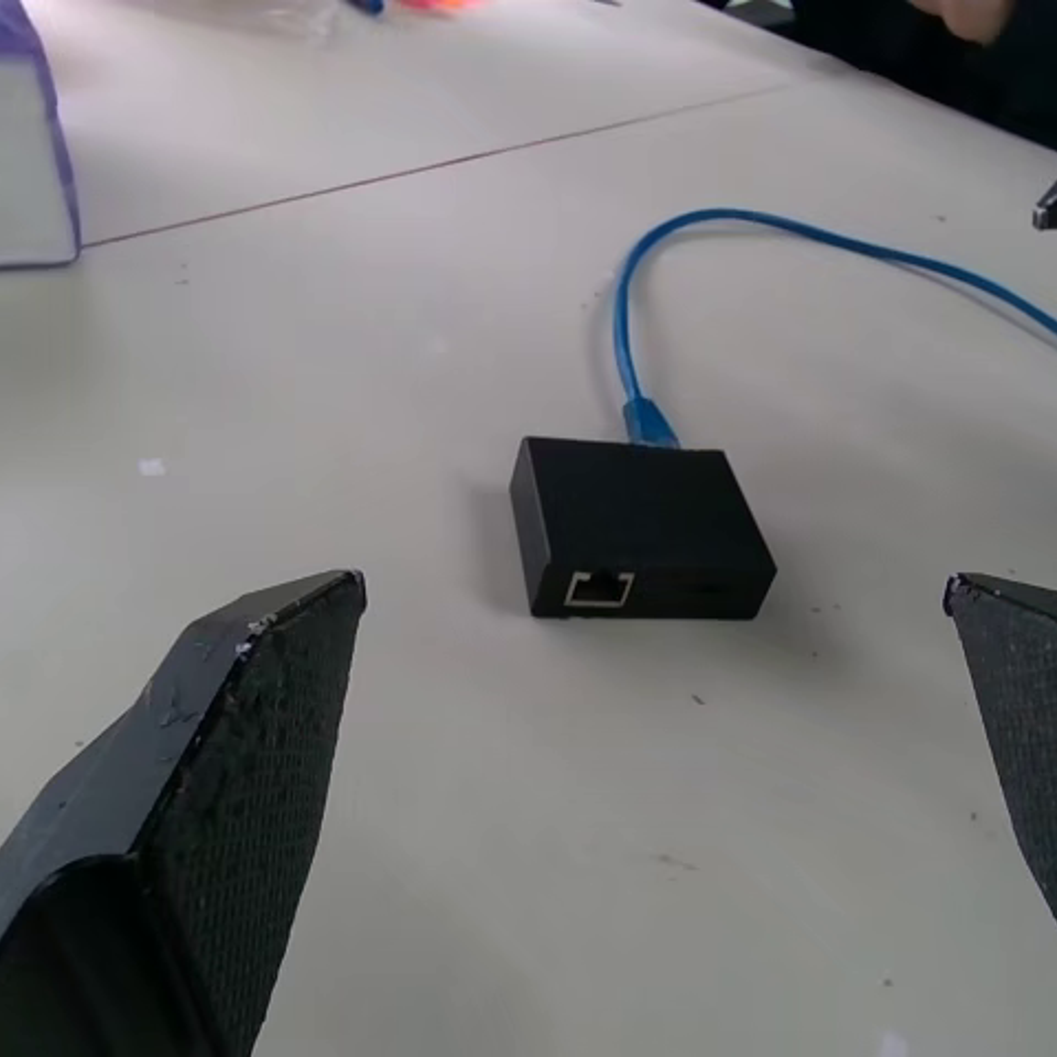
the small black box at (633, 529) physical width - 5.1 centimetres
